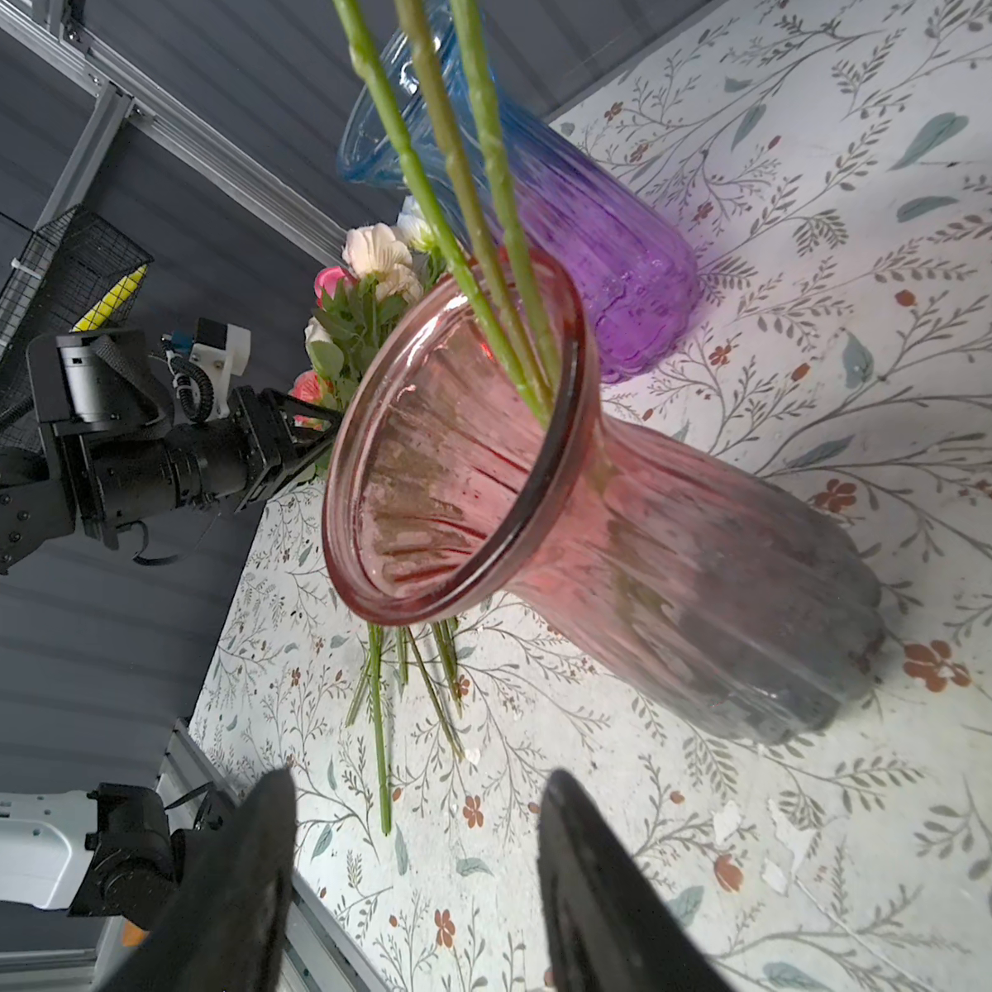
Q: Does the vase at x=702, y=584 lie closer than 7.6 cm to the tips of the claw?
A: no
